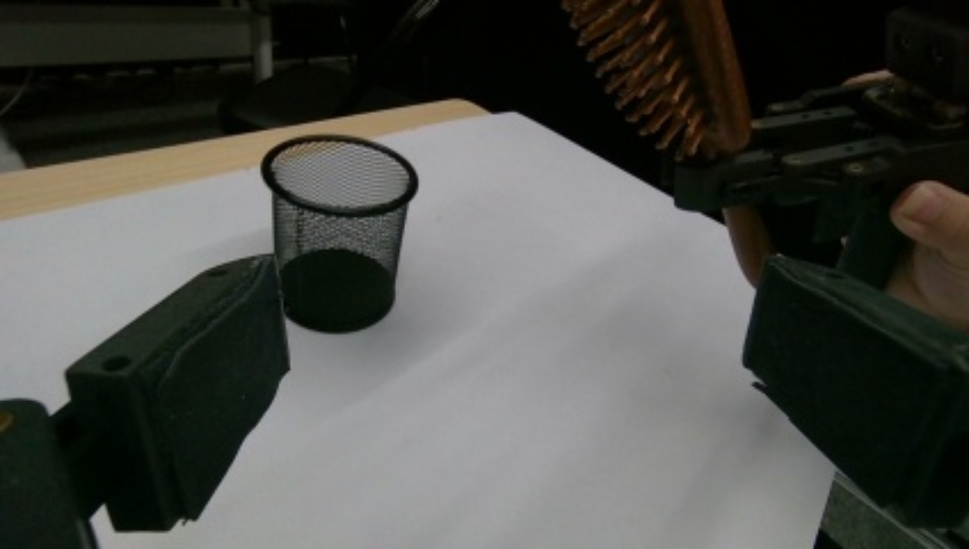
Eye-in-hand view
the cup major axis length (mm): 126
the brown wooden paddle hairbrush z-depth (mm): 169
width across the cup (mm): 77
straight-line distance the brown wooden paddle hairbrush seen at (657, 42) to the cup seen at (341, 181) (mm): 233
distance camera to the cup (mm): 341
